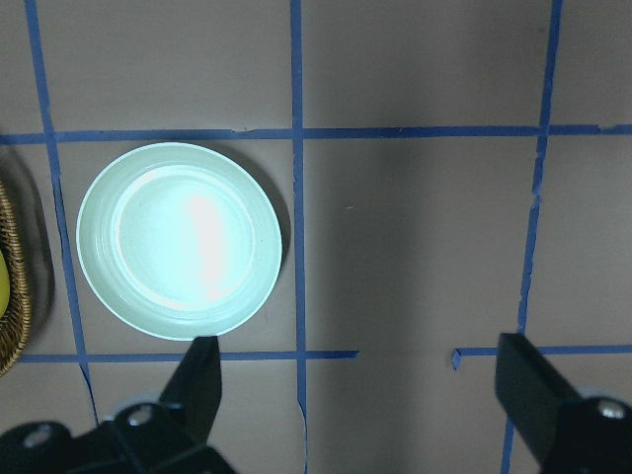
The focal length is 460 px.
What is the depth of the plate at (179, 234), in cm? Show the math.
Physical size ≈ 19.9 cm
Opposite edges: (76, 241), (280, 241)
Size in pixels = 280 - 76 = 204 px
Depth = focal length * physical size / size in pixels = 460 * 19.9 / 204 = 44.9 cm
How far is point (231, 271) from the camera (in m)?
0.477
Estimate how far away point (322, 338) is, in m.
0.505
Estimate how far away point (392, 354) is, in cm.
51.1
